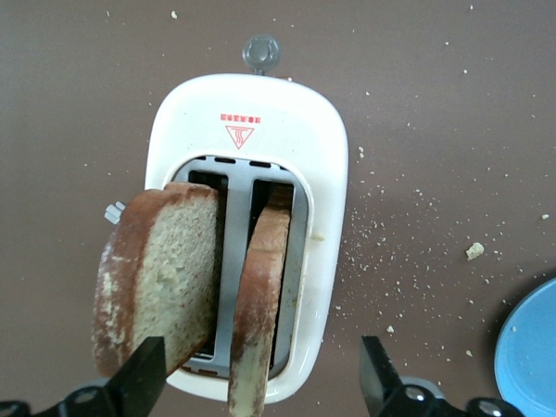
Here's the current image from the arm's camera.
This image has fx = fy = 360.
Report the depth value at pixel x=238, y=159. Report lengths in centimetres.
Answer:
It's about 22.2 centimetres away.
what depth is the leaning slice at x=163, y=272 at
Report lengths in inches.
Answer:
That's 7.0 inches.
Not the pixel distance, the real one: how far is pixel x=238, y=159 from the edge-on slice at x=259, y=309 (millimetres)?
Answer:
~99 millimetres
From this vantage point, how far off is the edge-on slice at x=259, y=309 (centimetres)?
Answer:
Estimated at 16.0 centimetres.
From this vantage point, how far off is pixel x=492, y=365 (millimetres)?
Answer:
385 millimetres, roughly.
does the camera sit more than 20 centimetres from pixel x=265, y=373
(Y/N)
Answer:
N.
